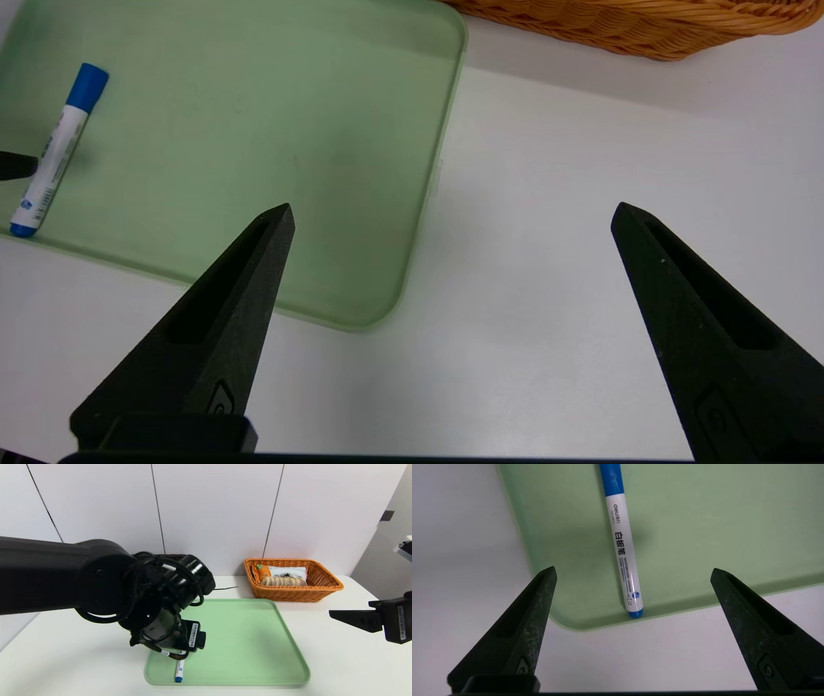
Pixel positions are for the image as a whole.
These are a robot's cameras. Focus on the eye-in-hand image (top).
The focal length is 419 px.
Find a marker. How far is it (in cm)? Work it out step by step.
Position in the image: (52, 155)
Edges: (19, 237), (97, 67)
Size in pixels = sqrt((97 - 19)**2 + (237 - 67)**2) = 187 px
True size ~ 14.6 cm
Depth = focal length * true size / size in pixels = 419 * 14.6 / 187 = 32.7 cm
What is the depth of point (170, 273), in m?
0.314
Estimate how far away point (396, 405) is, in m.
0.289
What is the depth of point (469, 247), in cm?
31.0
